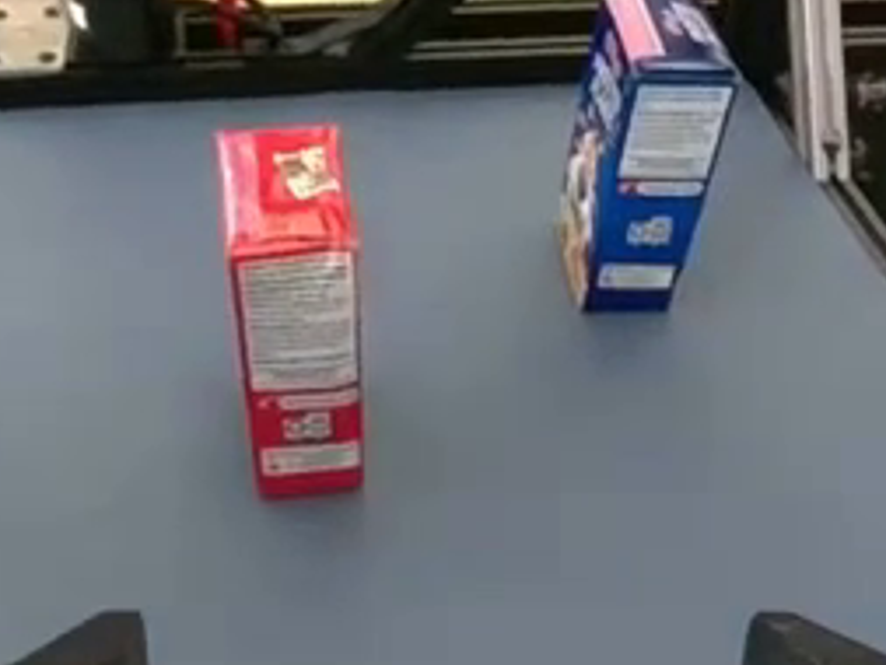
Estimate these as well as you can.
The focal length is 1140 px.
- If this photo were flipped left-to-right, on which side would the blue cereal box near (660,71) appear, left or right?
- Left
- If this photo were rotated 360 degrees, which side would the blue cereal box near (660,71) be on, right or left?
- Right
